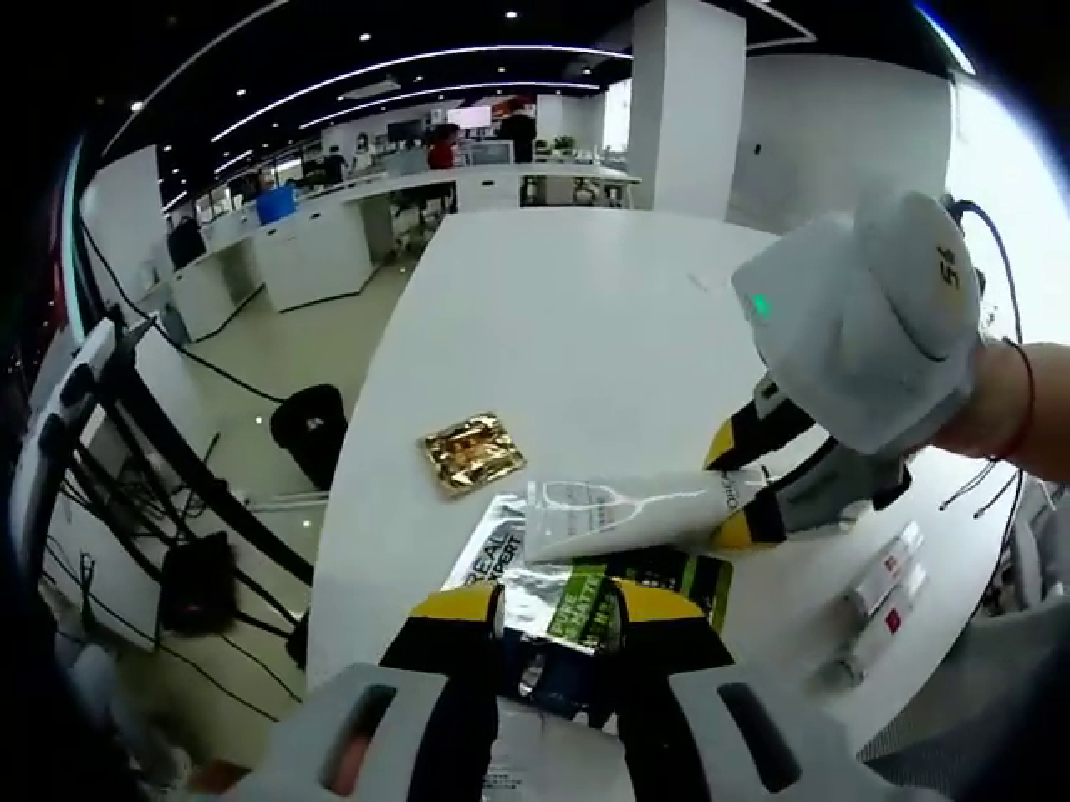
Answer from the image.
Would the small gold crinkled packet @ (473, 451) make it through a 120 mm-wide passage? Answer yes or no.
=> Yes
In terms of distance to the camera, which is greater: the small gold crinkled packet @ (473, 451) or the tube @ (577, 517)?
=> small gold crinkled packet
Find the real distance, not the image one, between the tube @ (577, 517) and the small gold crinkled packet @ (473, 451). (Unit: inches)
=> 3.7
